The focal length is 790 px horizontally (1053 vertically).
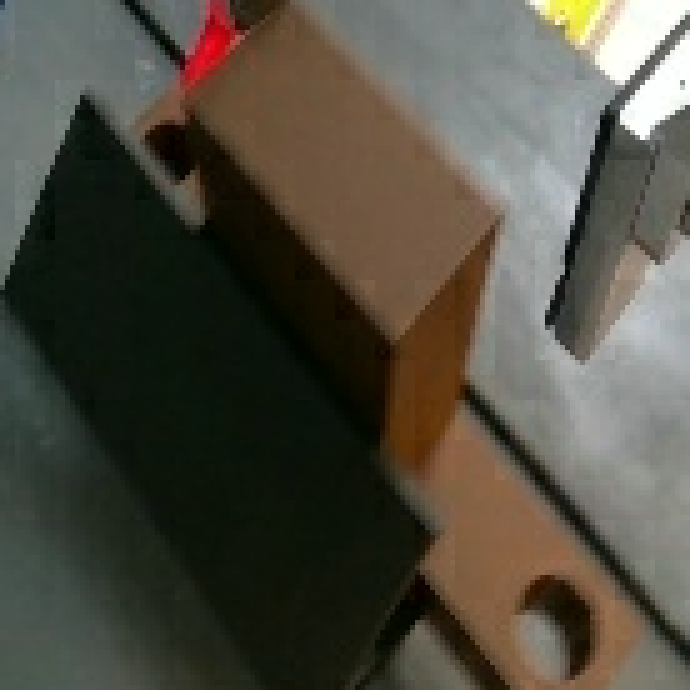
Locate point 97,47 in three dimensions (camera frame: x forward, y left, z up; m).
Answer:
(0.401, 0.128, 0.116)

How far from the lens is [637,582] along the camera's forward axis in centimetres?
36.0

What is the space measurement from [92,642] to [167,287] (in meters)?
0.061

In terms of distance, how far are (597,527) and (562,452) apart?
3.1 centimetres

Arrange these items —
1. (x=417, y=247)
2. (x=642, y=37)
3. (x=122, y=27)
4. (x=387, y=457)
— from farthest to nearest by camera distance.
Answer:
1. (x=642, y=37)
2. (x=122, y=27)
3. (x=387, y=457)
4. (x=417, y=247)

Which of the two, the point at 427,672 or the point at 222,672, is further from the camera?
the point at 427,672

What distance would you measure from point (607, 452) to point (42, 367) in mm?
276

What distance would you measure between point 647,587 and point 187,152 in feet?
0.831

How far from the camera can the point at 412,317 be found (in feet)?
0.455

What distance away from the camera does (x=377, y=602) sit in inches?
6.40

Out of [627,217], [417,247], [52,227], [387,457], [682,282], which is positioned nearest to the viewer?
[627,217]

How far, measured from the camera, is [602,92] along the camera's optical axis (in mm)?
468

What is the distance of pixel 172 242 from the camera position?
18.2 centimetres

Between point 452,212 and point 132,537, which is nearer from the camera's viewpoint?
point 452,212

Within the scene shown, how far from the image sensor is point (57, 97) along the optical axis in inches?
12.73

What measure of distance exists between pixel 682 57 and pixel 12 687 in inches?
5.09

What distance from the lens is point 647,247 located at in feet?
0.343

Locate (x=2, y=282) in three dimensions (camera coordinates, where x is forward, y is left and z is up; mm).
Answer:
(213, 93, 13)

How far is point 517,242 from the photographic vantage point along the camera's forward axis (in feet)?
1.396

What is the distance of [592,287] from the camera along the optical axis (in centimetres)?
11.4

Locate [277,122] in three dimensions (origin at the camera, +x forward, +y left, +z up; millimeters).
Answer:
(152, 13, 33)

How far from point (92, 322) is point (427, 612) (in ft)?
0.327

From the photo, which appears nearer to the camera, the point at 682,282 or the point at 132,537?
the point at 132,537
